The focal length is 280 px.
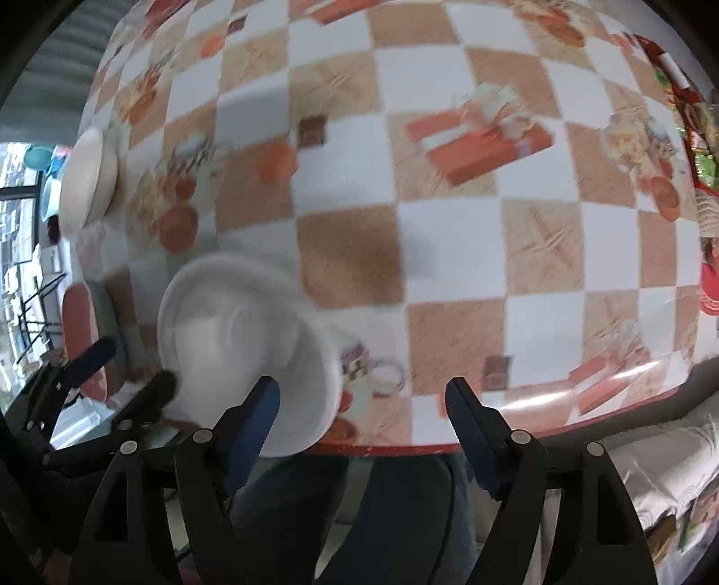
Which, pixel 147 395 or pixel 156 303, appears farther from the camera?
pixel 156 303

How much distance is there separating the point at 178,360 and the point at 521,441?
205mm

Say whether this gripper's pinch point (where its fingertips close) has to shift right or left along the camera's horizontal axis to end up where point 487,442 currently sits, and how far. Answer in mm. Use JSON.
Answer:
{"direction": "right", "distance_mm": 36}

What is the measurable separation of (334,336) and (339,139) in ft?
0.415

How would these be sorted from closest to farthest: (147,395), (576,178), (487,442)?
(487,442) < (147,395) < (576,178)

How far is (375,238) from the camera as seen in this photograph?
0.532ft

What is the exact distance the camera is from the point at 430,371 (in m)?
0.174

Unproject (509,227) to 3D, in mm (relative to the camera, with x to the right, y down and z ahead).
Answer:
(89, -49, 148)

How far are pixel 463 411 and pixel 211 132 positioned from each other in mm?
241

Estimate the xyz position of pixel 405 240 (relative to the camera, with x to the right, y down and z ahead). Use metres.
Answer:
(0.025, -0.040, 0.160)

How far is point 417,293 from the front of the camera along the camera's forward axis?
0.165 m

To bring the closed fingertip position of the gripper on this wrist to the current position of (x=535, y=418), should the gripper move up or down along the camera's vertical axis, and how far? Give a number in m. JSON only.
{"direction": "down", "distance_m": 0.045}

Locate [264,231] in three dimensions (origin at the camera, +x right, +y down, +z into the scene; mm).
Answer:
(-65, -51, 171)

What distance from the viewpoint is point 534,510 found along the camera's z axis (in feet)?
0.143

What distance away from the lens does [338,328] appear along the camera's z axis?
0.581ft

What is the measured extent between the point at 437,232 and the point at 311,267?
0.080m

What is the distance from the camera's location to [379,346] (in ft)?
0.576

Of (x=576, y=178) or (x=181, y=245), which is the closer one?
(x=576, y=178)

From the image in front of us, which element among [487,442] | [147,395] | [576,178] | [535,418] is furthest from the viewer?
[535,418]

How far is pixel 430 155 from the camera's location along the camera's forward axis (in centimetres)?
14.6

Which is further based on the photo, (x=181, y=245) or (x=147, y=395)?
(x=181, y=245)

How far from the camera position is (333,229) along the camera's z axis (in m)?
0.164

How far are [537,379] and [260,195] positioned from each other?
0.744 ft

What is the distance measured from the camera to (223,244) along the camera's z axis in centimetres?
17.7

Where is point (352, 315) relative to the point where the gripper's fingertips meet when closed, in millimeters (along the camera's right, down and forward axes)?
(-8, -33, 45)

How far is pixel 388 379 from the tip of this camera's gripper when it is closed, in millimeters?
53

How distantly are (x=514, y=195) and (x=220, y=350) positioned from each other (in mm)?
226
